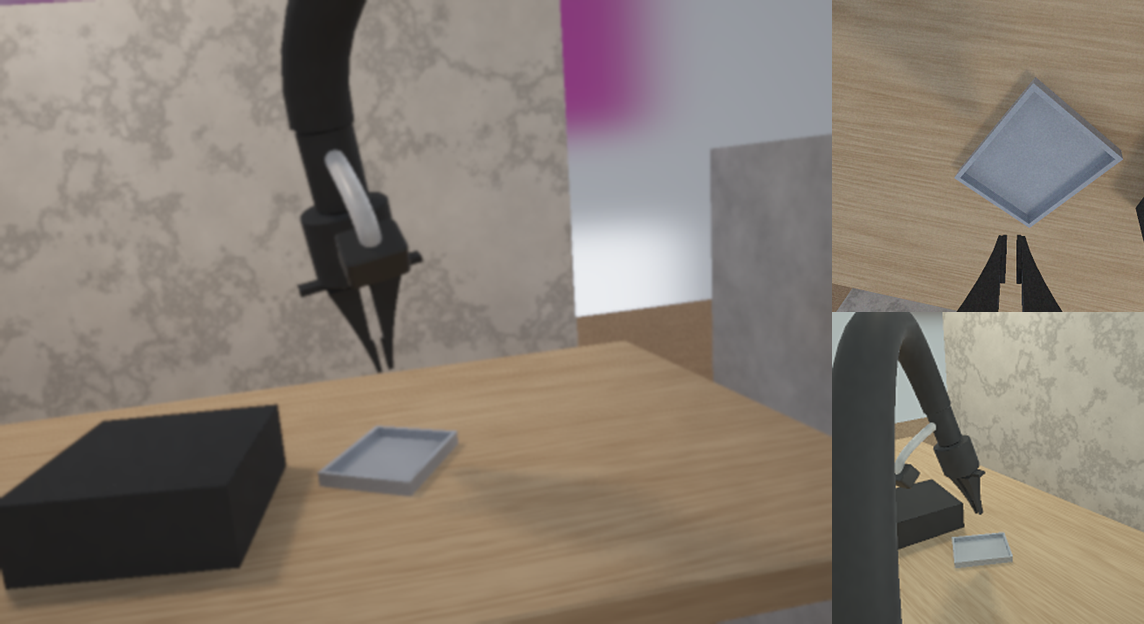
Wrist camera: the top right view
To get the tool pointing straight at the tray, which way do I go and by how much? 20 millimetres right and 24 millimetres up
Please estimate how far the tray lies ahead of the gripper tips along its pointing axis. 81 millimetres
